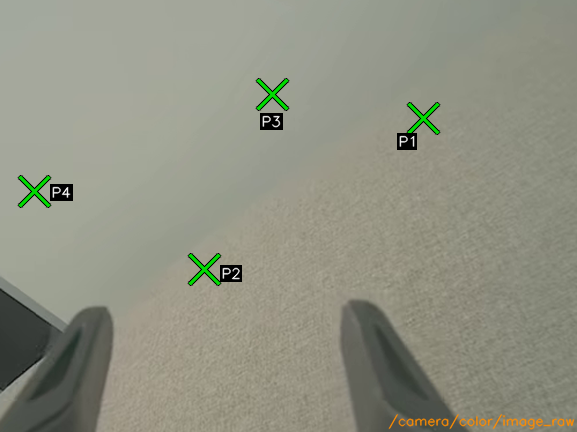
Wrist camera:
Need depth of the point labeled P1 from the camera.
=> 0.381 m
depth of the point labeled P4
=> 0.805 m
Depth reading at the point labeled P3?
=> 0.728 m
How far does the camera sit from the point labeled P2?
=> 0.435 m
